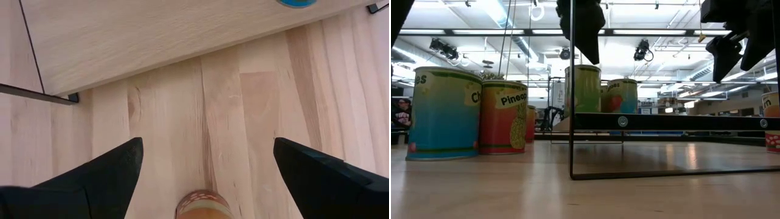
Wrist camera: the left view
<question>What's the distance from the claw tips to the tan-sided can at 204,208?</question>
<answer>Estimated at 4.3 inches.</answer>
